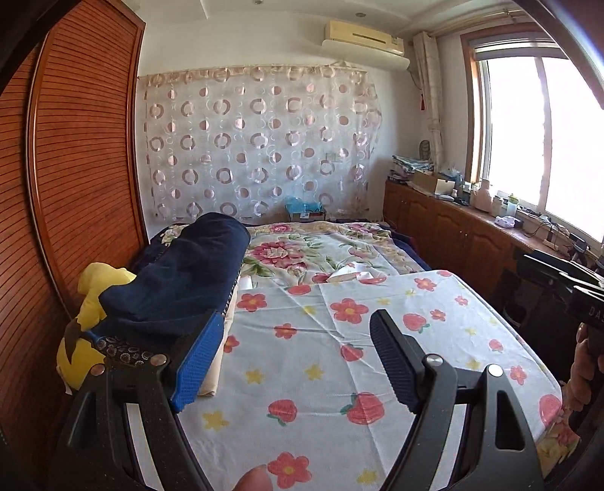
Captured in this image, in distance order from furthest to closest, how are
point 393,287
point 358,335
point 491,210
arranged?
point 491,210
point 393,287
point 358,335

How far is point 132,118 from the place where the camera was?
32.16 inches

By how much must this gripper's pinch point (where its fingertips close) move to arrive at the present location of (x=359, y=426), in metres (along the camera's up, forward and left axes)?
(-0.155, 0.068, -0.070)

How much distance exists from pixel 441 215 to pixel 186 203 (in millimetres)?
2107

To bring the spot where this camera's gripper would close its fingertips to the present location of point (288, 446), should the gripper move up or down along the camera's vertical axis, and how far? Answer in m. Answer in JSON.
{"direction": "down", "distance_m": 0.164}

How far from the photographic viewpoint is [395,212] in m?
2.045

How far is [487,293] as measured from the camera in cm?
105.0

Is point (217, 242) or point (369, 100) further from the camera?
point (369, 100)

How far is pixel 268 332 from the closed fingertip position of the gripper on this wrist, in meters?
0.227

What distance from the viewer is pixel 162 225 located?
1951mm

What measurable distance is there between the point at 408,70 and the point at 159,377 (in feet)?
8.933

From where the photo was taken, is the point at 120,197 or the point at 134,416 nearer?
the point at 134,416

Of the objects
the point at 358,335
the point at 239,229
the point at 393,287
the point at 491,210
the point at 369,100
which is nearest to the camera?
the point at 358,335

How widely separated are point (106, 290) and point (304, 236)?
115.4 cm

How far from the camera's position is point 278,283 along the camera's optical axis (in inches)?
35.95

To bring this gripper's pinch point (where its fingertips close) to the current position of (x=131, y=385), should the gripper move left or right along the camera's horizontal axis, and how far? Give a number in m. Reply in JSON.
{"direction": "left", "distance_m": 0.058}

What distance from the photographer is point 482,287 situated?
3.593 ft

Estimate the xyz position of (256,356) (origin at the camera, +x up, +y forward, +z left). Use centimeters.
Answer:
(-13.9, 29.4, 5.3)

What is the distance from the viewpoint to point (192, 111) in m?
1.564

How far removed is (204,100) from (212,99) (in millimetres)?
70

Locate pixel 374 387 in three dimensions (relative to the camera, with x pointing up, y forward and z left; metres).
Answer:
(-0.166, 0.246, -0.098)

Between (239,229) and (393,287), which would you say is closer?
(239,229)

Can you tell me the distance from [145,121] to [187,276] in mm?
2076

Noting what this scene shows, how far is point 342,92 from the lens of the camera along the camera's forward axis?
1.679m

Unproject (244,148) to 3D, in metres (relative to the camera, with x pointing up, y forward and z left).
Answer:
(0.900, 1.800, 0.434)

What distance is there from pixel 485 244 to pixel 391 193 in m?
1.154

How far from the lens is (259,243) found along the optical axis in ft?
4.055
